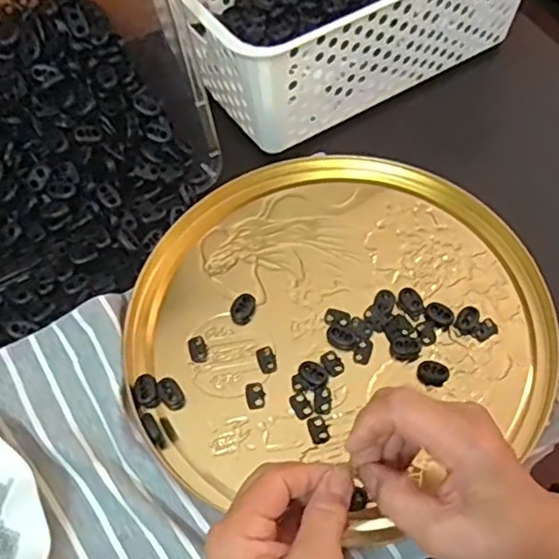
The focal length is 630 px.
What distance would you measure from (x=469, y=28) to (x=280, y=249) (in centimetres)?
26.6

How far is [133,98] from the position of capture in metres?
0.524

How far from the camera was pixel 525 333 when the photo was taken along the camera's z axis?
44.1cm

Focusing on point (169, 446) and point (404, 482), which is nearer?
point (404, 482)

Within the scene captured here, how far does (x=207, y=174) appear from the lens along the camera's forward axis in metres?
0.529

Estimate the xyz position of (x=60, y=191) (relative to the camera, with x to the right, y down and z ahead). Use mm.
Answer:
(-158, -60, 499)

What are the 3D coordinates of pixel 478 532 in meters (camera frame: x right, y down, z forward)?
(0.095, 0.121, 0.279)

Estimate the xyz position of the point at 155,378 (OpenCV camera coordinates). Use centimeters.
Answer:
(-8.3, 7.0, 43.9)

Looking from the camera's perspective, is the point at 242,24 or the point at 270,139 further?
the point at 242,24

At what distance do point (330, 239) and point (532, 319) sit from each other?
163 millimetres

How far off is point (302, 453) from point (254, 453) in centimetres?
3.2

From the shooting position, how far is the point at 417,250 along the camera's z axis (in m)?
0.482

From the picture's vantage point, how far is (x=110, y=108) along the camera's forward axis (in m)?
0.518

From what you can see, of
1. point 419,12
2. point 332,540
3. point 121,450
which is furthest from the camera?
point 419,12

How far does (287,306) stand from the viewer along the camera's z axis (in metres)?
0.463

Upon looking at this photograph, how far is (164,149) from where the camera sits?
518 mm

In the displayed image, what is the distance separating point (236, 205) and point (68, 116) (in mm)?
136

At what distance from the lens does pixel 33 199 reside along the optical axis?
1.637ft

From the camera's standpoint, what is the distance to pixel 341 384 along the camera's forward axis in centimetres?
42.9

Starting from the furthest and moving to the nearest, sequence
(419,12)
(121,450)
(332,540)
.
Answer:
(419,12) → (121,450) → (332,540)

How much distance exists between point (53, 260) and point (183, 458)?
0.601ft

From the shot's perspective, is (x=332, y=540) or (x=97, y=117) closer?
(x=332, y=540)

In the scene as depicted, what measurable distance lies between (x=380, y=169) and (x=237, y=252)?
0.136 metres
